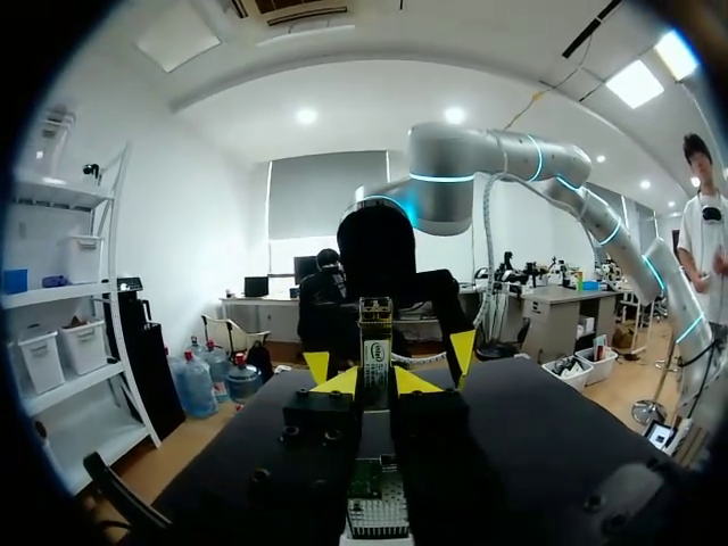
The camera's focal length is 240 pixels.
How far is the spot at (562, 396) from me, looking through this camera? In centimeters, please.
32.9
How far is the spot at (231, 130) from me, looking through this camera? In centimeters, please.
187.8
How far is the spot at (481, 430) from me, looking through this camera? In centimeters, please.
30.5
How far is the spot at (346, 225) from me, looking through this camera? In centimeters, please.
20.5
